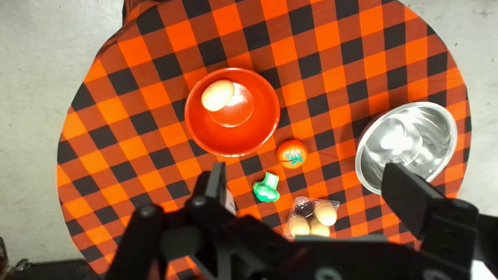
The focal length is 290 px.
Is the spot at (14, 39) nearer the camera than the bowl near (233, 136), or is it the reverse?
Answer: The bowl near (233, 136)
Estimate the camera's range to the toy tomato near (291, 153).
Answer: 55.8 cm
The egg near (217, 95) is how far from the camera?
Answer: 49.1 cm
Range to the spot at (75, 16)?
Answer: 114.1 cm
